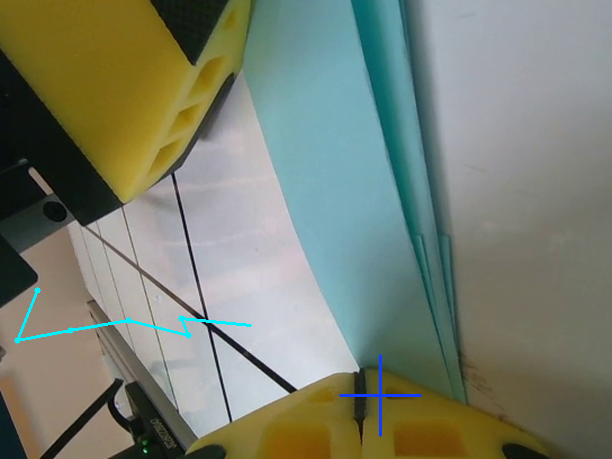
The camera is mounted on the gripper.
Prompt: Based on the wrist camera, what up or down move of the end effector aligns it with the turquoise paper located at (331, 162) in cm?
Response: up 4.7 cm

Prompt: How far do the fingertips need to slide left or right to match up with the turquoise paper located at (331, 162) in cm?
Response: left 0.6 cm

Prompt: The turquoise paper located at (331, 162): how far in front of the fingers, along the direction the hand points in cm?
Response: about 1.2 cm

